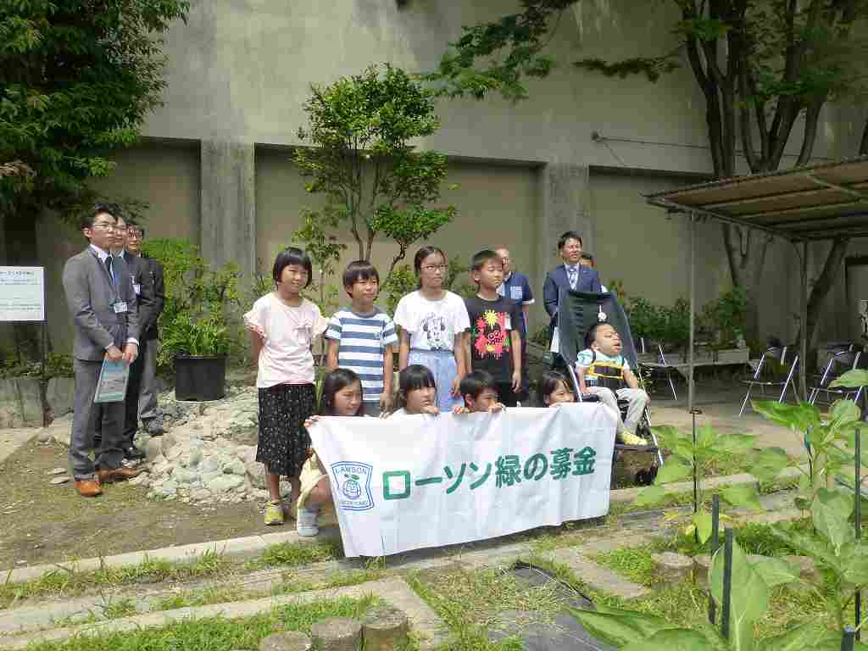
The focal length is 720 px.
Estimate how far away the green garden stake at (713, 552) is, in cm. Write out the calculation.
Edge pixels: (717, 494), (712, 623)
Real size: about 29.4 cm
Apparent size = sqrt((717 - 712)^2 + (623 - 494)^2) = 129 px
Distance = focal length * real size / apparent size = 720 * 29.4 / 129 = 164.1 cm
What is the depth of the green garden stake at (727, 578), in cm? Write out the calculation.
Edge pixels: (729, 527), (724, 639)
Real size: about 19.0 cm
Apparent size = sqrt((729 - 724)^2 + (639 - 527)^2) = 112 px
Distance = focal length * real size / apparent size = 720 * 19.0 / 112 = 122.1 cm
